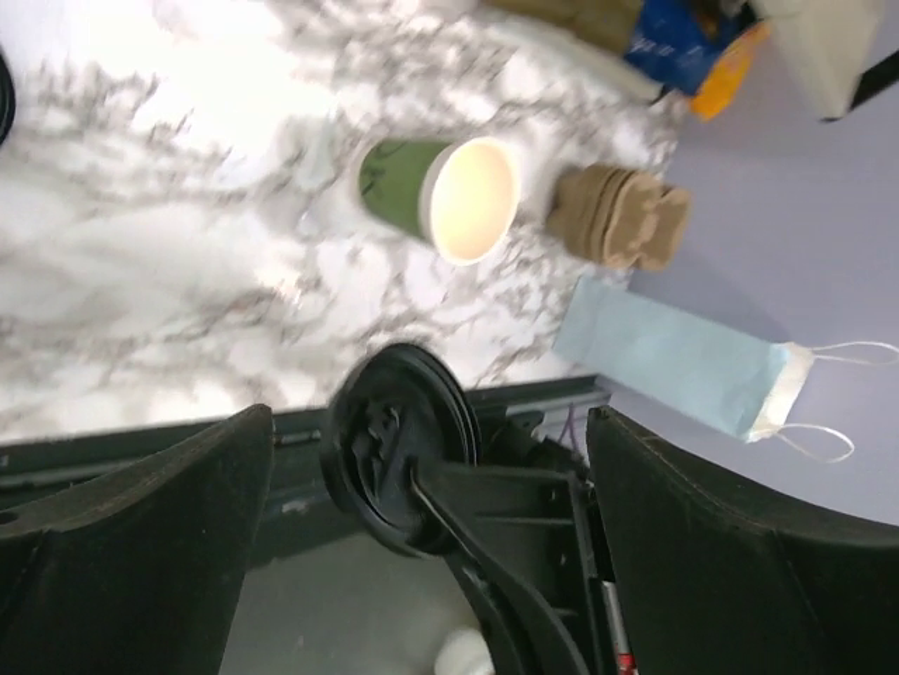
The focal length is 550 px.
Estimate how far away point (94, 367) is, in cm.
35.0
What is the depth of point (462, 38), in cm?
46.5
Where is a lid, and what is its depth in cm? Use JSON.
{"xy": [401, 408], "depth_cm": 23.9}
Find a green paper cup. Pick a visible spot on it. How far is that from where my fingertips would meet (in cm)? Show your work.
Where the fingertips would meet: pixel (429, 413), depth ~ 14.9 cm
Green paper cup: pixel (451, 196), depth ~ 38.6 cm
Forward = object depth - fingertip depth = 38.6 - 14.9 = 23.7 cm
Right of the fingertips ~ 0.5 cm
Down from the fingertips ~ -12.2 cm
Total distance = sqrt(forward**2 + right**2 + down**2) = sqrt(23.7**2 + 0.5**2 + (-12.2)**2) = 26.7 cm
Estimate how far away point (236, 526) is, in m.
0.121
